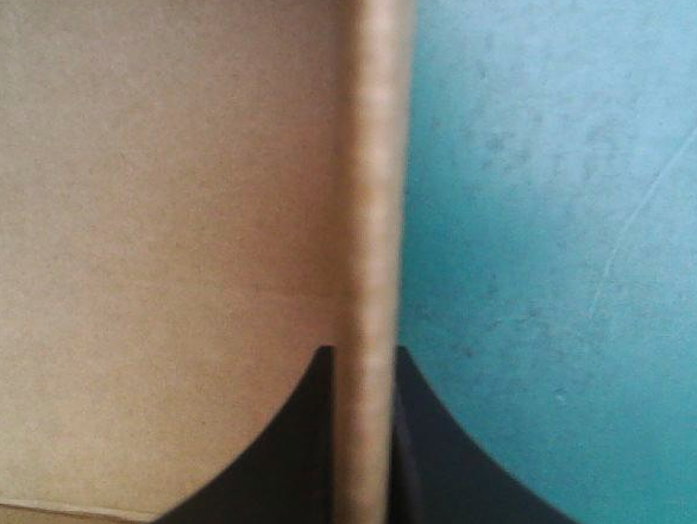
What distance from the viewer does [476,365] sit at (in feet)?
0.547

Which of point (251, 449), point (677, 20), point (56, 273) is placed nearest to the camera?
point (251, 449)

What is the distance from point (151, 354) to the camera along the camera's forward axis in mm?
172

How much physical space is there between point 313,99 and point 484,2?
47 millimetres

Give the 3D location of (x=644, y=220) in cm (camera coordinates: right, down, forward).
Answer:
(7.6, -1.1, 15.0)

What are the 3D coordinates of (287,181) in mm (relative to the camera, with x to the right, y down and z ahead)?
(-16, -21, 153)

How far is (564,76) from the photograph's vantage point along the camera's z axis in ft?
0.465

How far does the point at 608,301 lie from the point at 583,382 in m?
0.024

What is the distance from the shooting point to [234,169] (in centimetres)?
15.3

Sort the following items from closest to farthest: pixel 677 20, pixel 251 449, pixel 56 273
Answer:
pixel 251 449 < pixel 677 20 < pixel 56 273

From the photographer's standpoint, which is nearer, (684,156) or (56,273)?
(684,156)

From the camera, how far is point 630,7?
0.136 meters

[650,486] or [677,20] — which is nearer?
[677,20]

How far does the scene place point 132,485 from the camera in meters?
0.187

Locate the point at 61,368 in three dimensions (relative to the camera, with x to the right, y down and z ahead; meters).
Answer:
(-0.084, 0.031, 0.175)

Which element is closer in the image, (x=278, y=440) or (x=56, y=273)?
(x=278, y=440)

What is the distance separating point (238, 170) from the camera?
0.153 meters

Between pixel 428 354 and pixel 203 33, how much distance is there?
104 mm

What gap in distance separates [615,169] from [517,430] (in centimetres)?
7.8

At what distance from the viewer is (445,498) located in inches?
2.76

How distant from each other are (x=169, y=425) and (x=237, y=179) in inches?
3.09

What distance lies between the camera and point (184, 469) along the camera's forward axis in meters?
0.183
